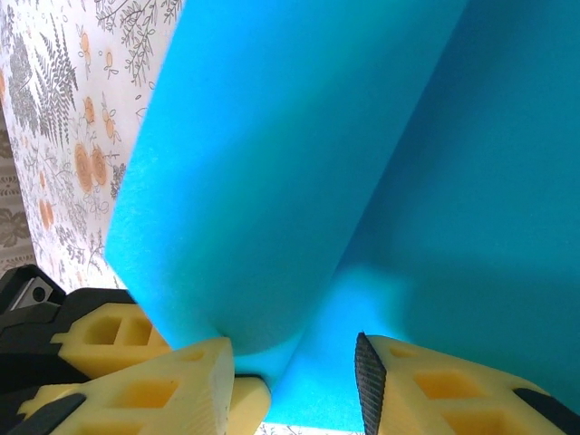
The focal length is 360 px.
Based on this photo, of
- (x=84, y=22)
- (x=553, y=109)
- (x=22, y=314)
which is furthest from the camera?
(x=84, y=22)

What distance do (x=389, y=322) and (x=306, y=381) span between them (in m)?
0.039

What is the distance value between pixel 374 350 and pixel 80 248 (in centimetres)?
34.8

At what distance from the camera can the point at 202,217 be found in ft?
0.252

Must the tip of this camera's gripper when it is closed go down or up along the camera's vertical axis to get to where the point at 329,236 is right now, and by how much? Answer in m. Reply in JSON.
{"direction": "up", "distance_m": 0.031}

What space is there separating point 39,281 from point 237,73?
0.436ft

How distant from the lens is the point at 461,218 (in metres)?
0.084

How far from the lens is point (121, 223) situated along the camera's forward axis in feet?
0.256

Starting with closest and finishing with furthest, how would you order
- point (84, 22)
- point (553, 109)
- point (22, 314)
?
1. point (553, 109)
2. point (22, 314)
3. point (84, 22)

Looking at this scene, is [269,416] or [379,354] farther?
[269,416]

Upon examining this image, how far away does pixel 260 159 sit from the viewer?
2.80 inches

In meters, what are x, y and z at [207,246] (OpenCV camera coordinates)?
(-0.019, 0.007, 0.080)

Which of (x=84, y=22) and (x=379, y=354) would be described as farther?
(x=84, y=22)

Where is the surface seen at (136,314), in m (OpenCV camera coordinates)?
(-0.052, 0.032, 0.117)

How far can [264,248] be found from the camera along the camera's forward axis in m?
0.082

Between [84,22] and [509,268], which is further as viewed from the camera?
[84,22]

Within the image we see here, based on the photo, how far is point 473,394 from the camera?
65 mm

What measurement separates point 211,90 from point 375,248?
2.37 inches

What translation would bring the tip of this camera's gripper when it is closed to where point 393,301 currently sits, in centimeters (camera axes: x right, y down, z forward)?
(2.7, -1.2, 0.6)

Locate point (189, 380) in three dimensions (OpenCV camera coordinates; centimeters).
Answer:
(-2.0, 3.1, 6.7)

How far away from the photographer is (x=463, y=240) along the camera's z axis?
85 mm

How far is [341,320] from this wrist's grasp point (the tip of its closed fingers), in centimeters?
2.1

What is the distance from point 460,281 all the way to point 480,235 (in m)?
0.013

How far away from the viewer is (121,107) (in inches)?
8.23

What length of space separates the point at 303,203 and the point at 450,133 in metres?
0.038

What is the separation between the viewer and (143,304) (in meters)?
0.089

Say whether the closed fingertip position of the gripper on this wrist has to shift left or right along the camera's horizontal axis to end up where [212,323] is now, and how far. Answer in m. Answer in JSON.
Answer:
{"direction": "left", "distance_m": 0.022}
